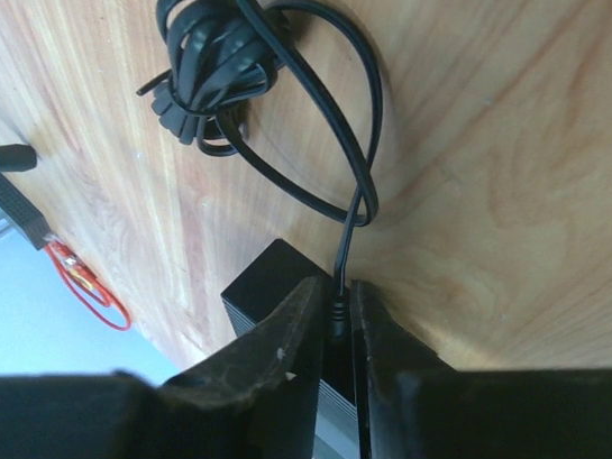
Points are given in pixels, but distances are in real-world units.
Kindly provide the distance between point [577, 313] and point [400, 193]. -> 44 millimetres.
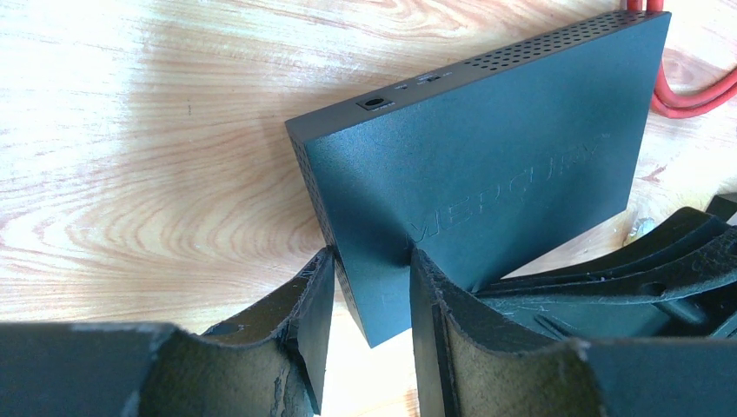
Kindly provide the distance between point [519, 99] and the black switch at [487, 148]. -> 20 millimetres.
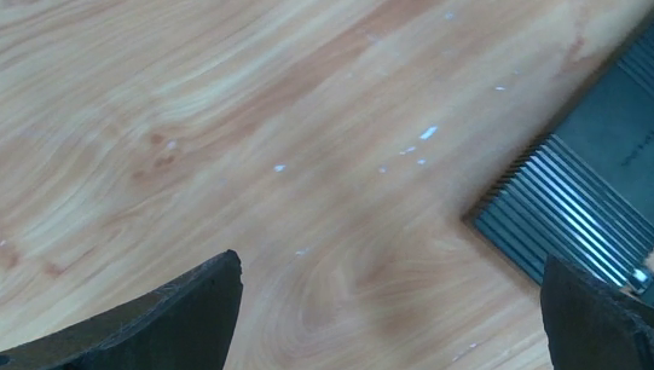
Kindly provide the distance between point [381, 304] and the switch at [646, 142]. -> 133 millimetres.
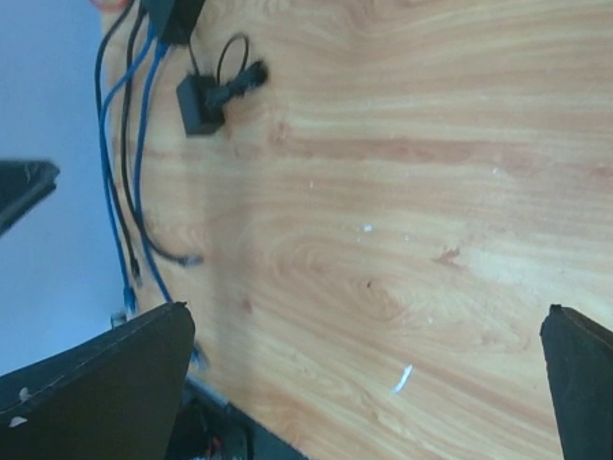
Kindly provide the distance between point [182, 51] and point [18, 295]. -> 435 millimetres.
